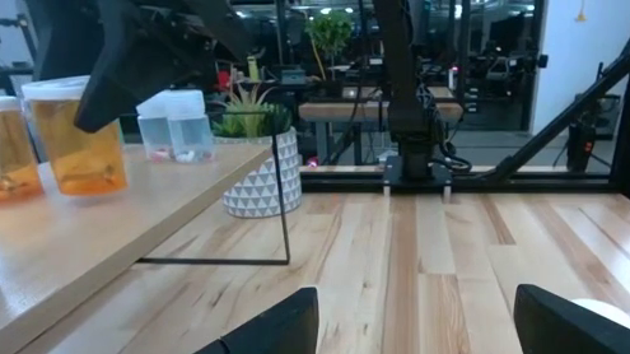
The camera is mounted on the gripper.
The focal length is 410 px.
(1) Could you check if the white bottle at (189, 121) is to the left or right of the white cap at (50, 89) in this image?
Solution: Right.
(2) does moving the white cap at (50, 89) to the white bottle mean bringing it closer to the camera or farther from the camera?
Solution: Farther.
